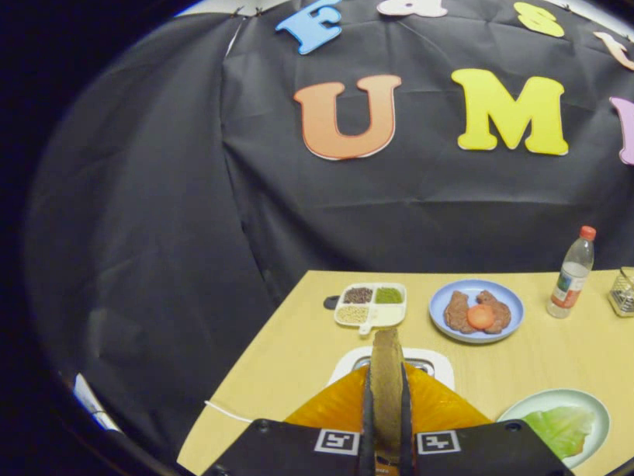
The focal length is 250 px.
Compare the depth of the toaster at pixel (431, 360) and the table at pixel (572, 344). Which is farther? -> Looking at the toaster at pixel (431, 360) and the table at pixel (572, 344), the one further back is the table.
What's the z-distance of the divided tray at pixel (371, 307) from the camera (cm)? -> The camera is separated from the divided tray at pixel (371, 307) by 53.6 cm.
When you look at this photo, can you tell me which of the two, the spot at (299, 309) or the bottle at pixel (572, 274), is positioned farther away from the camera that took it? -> Of the two, the spot at (299, 309) and the bottle at pixel (572, 274), the farther is the spot at (299, 309).
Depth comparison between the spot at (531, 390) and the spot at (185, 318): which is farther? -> Of the pair the spot at (531, 390) and the spot at (185, 318), the one farther out is the spot at (185, 318).
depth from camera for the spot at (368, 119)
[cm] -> From the viewpoint of this photo, the spot at (368, 119) is 66.2 cm away.
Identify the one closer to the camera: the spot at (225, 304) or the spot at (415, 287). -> In the comparison between the spot at (225, 304) and the spot at (415, 287), the closer to the camera is the spot at (415, 287).
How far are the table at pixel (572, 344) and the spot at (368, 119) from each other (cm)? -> The estimated distance from the spot at (368, 119) to the table at pixel (572, 344) is 84.7 cm.
